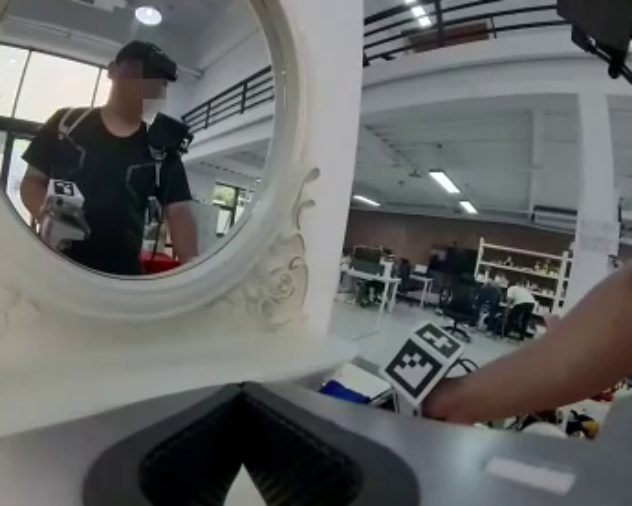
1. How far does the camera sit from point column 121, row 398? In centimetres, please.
around 21.8 cm
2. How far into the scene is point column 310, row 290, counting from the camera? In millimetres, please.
around 591 mm
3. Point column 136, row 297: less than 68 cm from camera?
yes
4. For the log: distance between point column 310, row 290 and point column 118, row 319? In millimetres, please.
around 387 mm
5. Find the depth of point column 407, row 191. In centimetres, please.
around 517.8 cm
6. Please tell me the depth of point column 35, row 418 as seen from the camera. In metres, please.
around 0.138 m
